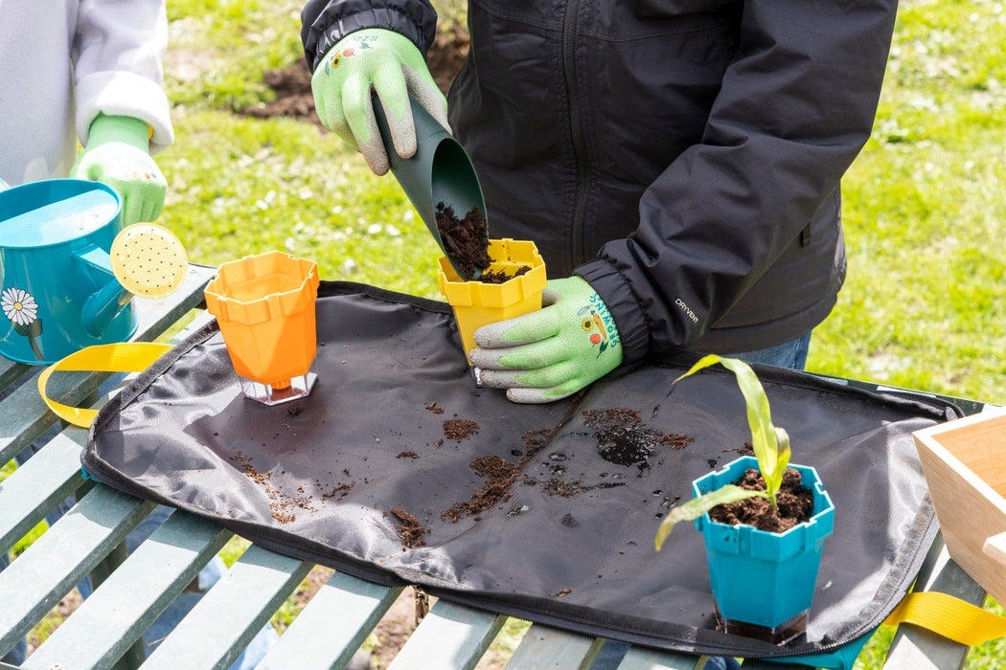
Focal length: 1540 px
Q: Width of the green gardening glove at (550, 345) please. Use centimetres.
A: approx. 7.9 centimetres
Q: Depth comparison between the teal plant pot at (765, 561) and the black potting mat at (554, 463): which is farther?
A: the black potting mat
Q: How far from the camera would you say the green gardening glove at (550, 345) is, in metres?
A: approx. 1.153 metres
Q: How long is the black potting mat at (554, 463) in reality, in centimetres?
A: approx. 59.7 centimetres
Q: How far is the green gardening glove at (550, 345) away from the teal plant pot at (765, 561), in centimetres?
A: approx. 29.5 centimetres
